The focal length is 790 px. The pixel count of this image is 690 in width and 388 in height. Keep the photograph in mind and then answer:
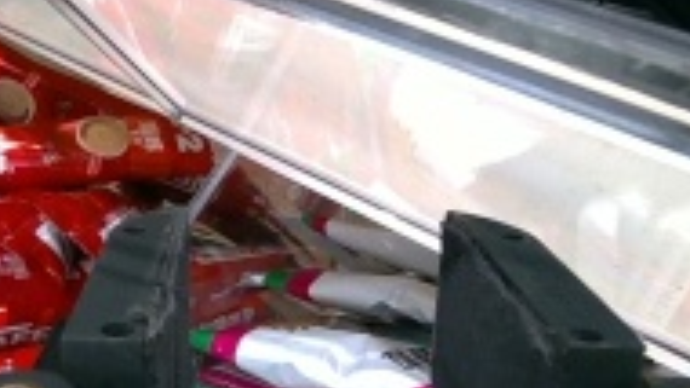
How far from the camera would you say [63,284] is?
18.1 cm

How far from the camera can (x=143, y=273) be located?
8.7 cm

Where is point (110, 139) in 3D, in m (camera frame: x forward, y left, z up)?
(0.203, 0.062, 0.014)

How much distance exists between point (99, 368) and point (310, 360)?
3.45 inches

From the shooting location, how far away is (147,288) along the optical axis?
0.272ft

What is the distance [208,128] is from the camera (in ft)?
0.516

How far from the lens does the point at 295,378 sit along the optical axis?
0.157 meters

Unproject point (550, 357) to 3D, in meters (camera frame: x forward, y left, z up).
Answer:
(0.074, -0.019, -0.015)

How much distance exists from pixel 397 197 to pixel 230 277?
0.223ft

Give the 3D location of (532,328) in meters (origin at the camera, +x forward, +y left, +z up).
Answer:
(0.079, -0.018, -0.013)

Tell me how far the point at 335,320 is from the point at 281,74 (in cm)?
6.5

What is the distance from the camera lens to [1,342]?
0.555ft

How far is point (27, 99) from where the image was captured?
0.216 metres

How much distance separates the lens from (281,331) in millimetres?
164

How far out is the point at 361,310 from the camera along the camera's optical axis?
17.7 cm
